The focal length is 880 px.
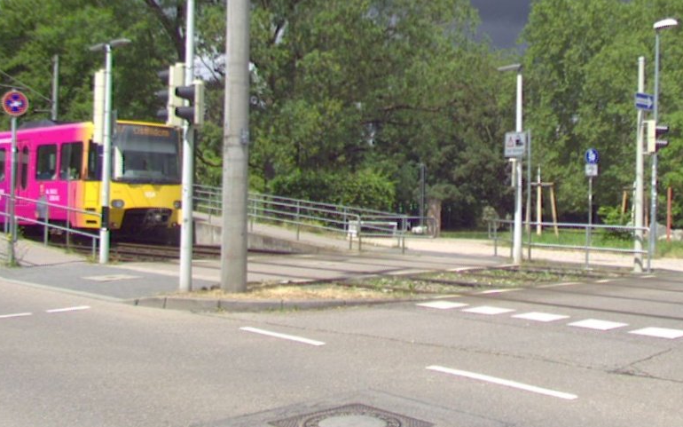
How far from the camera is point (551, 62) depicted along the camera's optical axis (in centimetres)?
7111

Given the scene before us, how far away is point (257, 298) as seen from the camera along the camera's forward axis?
11690mm

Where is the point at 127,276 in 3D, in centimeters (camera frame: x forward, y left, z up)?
(1524, 359, -103)

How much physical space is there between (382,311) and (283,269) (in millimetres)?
6502

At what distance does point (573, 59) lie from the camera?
6936cm

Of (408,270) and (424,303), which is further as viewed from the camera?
(408,270)

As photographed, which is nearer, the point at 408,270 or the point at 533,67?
the point at 408,270

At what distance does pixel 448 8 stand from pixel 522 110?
124 feet

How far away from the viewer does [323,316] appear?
10.7 m

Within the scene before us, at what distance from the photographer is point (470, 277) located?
15706mm

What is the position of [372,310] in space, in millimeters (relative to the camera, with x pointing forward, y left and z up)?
(10909, -395, -1153)

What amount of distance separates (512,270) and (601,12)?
57.8 m

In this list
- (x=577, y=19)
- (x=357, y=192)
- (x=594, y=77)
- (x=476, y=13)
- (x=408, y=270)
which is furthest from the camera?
(x=577, y=19)

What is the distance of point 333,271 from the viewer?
16.7m

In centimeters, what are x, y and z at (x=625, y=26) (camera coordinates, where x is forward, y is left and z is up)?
(7142, -2354, 1501)

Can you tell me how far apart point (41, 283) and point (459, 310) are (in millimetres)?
7273

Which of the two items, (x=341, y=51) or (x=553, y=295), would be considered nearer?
(x=553, y=295)

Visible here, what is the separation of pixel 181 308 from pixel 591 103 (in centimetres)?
6857

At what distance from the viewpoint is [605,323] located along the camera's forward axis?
31.4ft

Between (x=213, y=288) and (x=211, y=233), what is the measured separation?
13272mm

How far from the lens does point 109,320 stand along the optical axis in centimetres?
1064

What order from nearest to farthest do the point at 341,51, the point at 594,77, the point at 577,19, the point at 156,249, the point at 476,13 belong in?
the point at 156,249, the point at 341,51, the point at 476,13, the point at 594,77, the point at 577,19

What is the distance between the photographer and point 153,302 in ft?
37.7
